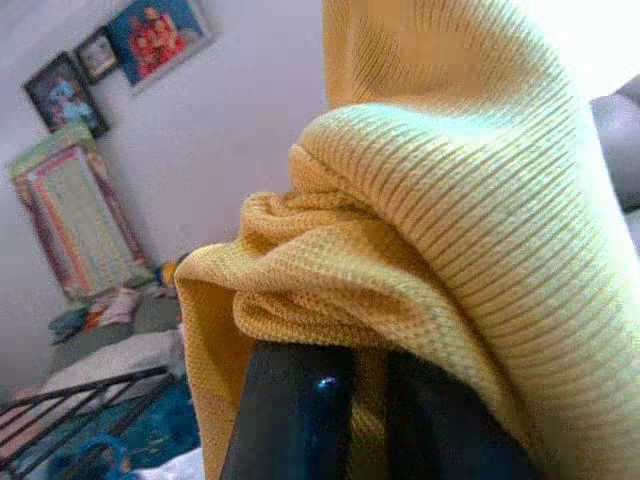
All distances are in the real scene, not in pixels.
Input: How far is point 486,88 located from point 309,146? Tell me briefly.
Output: roughly 3 cm
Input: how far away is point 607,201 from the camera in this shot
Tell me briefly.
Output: Looks like 6 cm.
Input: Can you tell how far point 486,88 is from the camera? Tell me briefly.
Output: Close to 7 cm.
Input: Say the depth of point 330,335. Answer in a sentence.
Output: It's roughly 6 cm from the lens.
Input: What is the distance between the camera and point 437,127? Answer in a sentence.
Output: It's roughly 6 cm from the lens.
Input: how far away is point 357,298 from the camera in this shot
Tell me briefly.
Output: 6 cm or so.
